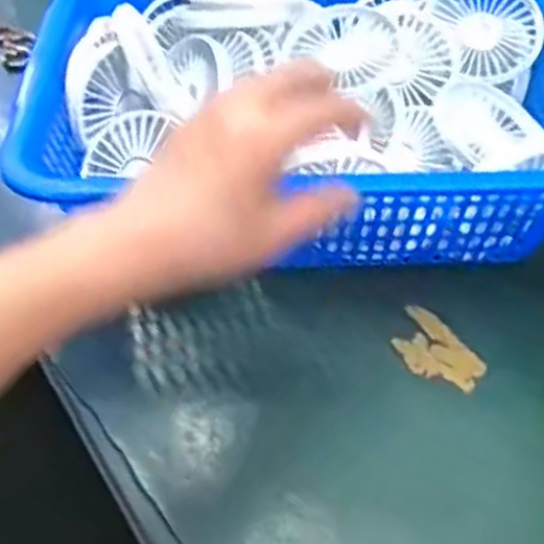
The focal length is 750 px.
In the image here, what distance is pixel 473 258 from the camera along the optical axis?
20.08 inches

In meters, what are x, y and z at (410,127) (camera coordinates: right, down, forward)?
(0.095, -0.099, 0.506)

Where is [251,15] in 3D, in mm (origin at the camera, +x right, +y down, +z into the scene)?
(-16, -195, 563)

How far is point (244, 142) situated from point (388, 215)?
0.529ft

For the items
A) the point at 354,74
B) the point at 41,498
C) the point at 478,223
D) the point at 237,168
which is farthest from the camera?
the point at 41,498

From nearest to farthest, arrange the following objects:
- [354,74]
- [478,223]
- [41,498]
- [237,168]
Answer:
1. [237,168]
2. [478,223]
3. [354,74]
4. [41,498]

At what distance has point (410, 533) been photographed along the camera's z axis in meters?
0.397

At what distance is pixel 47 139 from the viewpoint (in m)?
0.481

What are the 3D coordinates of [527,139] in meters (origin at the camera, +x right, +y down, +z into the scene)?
(0.171, -0.089, 0.488)

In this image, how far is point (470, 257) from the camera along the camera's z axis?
0.510 metres

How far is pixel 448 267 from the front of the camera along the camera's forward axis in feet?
1.681

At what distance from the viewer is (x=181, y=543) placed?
15.67 inches

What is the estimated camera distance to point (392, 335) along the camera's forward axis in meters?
0.484

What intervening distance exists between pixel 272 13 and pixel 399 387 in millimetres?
299

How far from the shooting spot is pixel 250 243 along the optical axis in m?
0.327

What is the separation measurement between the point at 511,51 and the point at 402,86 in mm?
94

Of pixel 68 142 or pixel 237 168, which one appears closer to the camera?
pixel 237 168

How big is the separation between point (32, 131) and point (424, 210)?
250 mm

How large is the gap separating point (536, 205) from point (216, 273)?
0.764 ft

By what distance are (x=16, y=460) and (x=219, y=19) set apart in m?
0.896

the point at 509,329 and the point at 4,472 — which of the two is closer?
the point at 509,329

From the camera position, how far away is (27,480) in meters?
1.202

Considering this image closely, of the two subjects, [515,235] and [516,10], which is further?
[516,10]
